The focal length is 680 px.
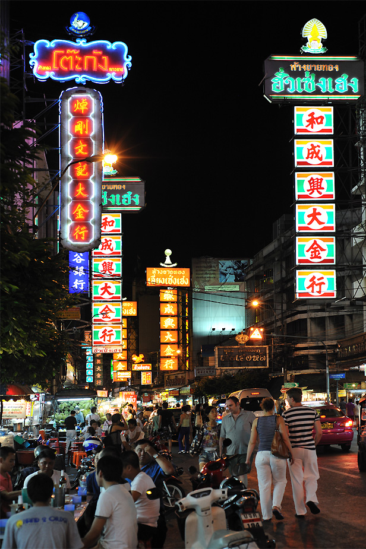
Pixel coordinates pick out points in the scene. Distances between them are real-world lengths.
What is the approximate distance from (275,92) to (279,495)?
24.5 meters

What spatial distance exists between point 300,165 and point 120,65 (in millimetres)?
9968

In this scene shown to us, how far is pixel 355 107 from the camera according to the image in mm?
34750

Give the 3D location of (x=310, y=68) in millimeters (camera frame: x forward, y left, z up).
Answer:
(32531, -6122, 9904)

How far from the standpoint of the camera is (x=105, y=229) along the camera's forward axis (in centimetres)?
3716

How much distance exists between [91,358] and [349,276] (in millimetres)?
26234

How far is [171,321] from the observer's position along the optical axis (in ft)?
224

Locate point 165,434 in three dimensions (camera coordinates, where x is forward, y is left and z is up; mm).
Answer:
(23234, 601, -5504)

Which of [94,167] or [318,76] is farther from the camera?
[318,76]

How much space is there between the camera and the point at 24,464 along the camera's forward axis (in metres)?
15.9

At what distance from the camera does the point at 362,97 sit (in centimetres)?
3538

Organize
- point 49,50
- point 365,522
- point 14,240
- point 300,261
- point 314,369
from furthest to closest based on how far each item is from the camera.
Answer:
1. point 314,369
2. point 300,261
3. point 49,50
4. point 365,522
5. point 14,240

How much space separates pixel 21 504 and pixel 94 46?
799 inches

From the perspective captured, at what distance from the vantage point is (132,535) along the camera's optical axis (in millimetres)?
6047

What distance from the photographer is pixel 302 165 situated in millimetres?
29766

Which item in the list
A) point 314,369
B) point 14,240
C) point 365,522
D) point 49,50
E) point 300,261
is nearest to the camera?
point 14,240

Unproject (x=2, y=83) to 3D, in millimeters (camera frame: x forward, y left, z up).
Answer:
(6496, 1730, 1835)

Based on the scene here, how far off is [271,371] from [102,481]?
73.6 metres

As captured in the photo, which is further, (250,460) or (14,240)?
(250,460)

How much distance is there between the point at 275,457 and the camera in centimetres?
1037

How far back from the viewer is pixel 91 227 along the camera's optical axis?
1927 centimetres

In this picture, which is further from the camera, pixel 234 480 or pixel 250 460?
pixel 250 460

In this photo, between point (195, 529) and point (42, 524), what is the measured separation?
2.13 metres
